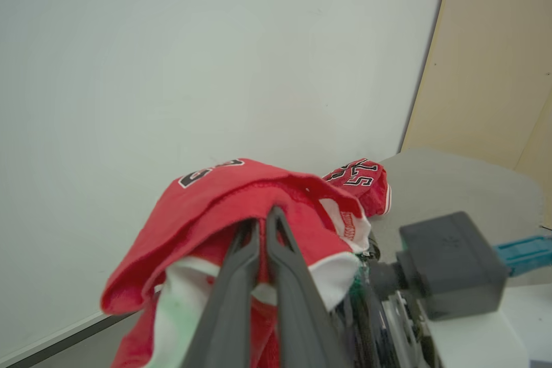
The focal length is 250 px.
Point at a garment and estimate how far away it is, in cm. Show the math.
Position in the image: (360, 177)
Edge pixels: (345, 165), (390, 204)
Size in the image = √((390 − 345)² + (204 − 165)²) = 60 px
Real size ≈ 13.9 cm
Depth = focal length × real size ÷ size in the image = 250 × 13.9 ÷ 60 = 57.9 cm
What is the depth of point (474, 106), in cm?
125.0
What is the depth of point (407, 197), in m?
0.684
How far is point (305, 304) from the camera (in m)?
0.065
